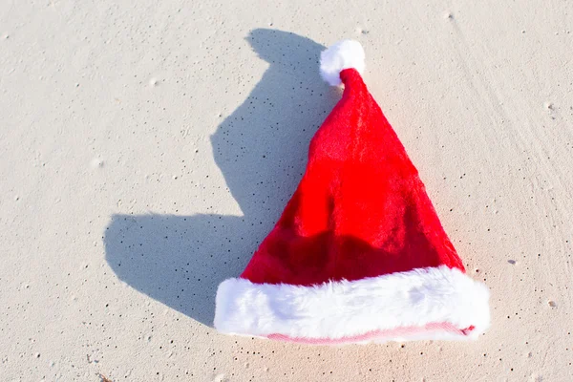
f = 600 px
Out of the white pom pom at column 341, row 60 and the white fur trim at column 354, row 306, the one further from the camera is the white pom pom.
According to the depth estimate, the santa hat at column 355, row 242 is 70 cm from the camera.
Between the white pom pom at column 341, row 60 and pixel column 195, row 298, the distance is 35 cm.
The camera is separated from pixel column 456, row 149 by 78 cm.
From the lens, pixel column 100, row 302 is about 75 cm away.
